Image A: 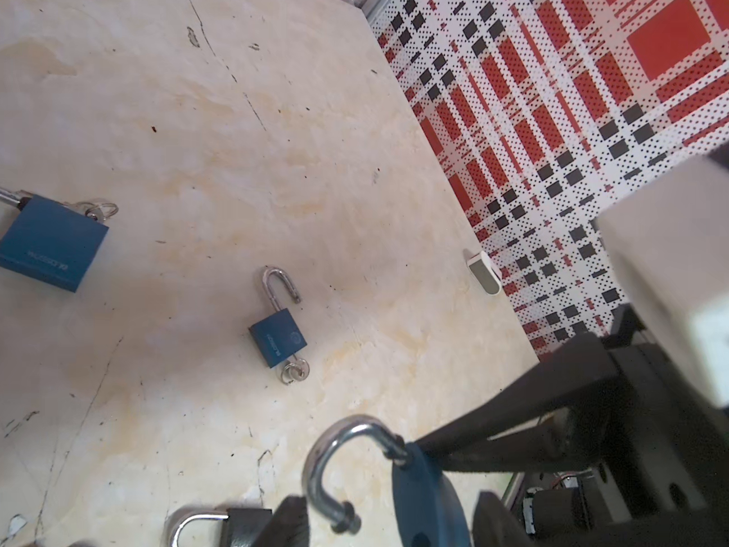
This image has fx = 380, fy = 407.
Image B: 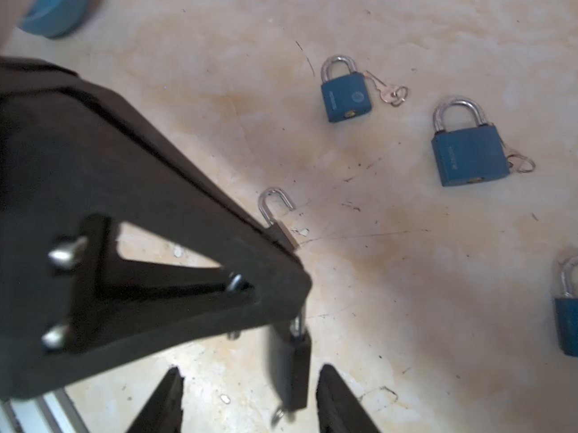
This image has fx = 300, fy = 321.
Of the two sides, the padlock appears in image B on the right.
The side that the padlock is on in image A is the left.
